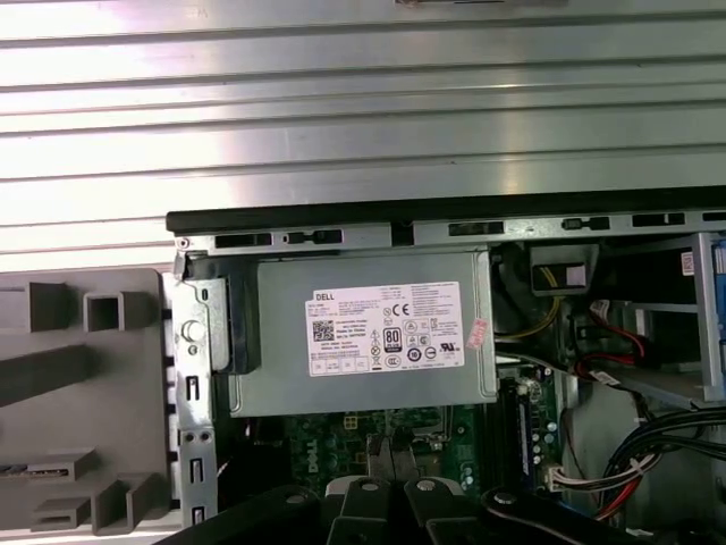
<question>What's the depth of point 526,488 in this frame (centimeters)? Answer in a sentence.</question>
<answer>From the lens, point 526,488 is about 34.3cm away.</answer>
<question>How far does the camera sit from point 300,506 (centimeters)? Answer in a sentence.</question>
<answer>Point 300,506 is at a depth of 9.3cm.</answer>
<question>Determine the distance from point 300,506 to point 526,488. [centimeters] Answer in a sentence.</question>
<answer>The segment joining point 300,506 and point 526,488 has a length of 30.8cm.</answer>
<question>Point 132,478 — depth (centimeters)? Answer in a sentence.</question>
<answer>From the viewpoint of this photo, point 132,478 is 36.4cm away.</answer>
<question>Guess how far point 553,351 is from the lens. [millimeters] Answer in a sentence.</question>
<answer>From where the picture was taken, point 553,351 is about 373mm away.</answer>
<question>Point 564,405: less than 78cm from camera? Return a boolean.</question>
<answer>True</answer>
